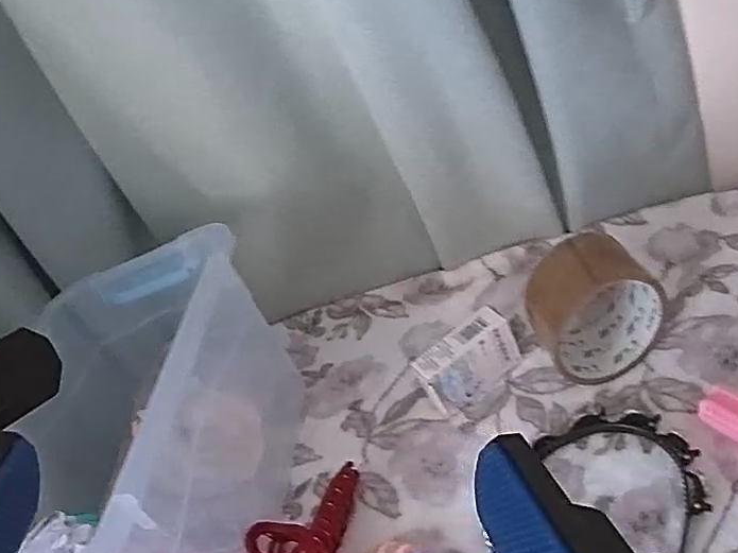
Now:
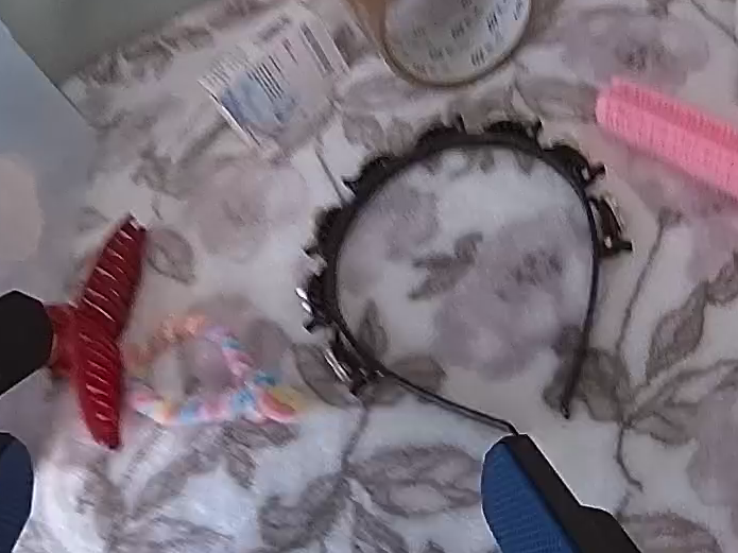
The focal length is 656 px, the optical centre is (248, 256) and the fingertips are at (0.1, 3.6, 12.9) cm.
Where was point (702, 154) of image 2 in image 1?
out of view
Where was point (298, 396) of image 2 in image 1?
out of view
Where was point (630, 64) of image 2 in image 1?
[726, 365]
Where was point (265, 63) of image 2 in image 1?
[465, 356]
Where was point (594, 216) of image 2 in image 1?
[689, 486]
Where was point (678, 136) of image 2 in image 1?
out of view
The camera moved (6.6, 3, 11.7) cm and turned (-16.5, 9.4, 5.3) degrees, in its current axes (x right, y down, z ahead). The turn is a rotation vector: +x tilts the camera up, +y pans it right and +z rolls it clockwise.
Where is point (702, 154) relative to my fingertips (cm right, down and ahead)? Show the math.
In image 1: out of view, so can't triangulate
Depth ≈ 19.8 cm
Right of the camera ≈ 16.8 cm
Down from the camera ≈ -3.8 cm
From the fingertips = (right, down, depth) − fingertips = (16.8, -3.8, 19.8) − (0.1, 3.6, 12.9) = (16.7, -7.4, 6.9) cm
Between the fingers? no
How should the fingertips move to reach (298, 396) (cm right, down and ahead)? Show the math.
In image 1: out of view, so can't triangulate
Depth ≈ 24.9 cm
Right of the camera = (x − centre x) × depth ÷ focal length = (298 − 248) × 24.9 ÷ 656 = 1.9 cm
Down from the camera = (y − centre y) × depth ÷ focal length = (396 − 256) × 24.9 ÷ 656 = 5.3 cm
From the fingertips = (right, down, depth) − fingertips = (1.9, 5.3, 24.9) − (0.1, 3.6, 12.9) = (1.8, 1.7, 12.0) cm
Between the fingers? no
